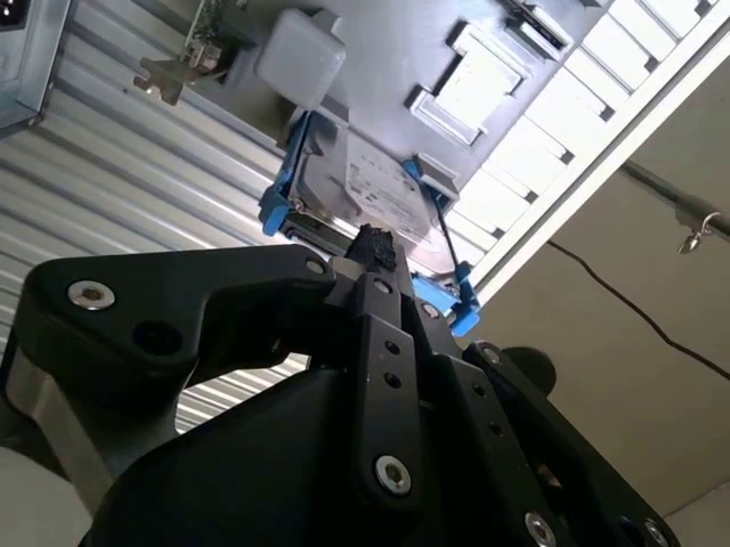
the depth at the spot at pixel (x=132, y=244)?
37cm

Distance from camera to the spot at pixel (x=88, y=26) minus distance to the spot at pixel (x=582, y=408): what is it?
-149cm

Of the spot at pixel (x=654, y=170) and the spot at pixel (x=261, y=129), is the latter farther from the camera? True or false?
false

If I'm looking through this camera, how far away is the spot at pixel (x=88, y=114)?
32cm

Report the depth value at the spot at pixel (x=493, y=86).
30cm

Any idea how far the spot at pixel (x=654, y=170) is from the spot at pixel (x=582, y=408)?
99cm

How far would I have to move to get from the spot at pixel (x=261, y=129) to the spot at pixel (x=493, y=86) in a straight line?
16cm

